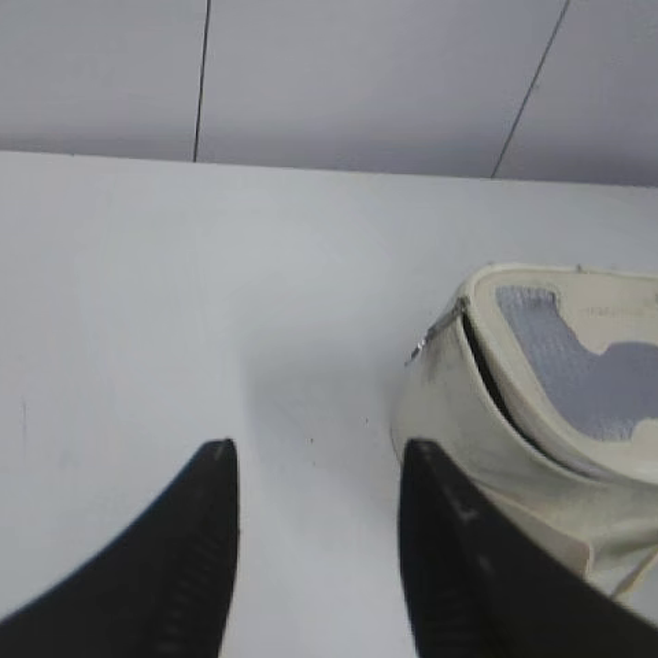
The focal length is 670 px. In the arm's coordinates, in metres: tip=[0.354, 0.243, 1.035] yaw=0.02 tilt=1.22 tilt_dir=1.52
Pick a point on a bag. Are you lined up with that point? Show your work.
Bag: pixel (510, 427)
Where the gripper would land, going straight down: below the image
Error right in the image ≈ 0.131 m
Error up in the image ≈ 0.149 m
Image right, in the arm's axes = (cos(yaw), sin(yaw)) = (cos(0.02), sin(0.02)) = (1.000, 0.020)
Image up, in the arm's axes = (-sin(yaw), cos(yaw)) = (-0.020, 1.000)
Move = error right * image right + error up * image up = 0.131 * (1.000, 0.020) + 0.149 * (-0.020, 1.000) = (0.128, 0.152) m
New position = tip + move = (0.354, 0.243) + (0.128, 0.152) = (0.482, 0.395) m
Distance to move = sqrt(0.128^2 + 0.152^2) = 0.199 m
Lined up (within 0.02 m)? 0.199 >= 0.02, so no
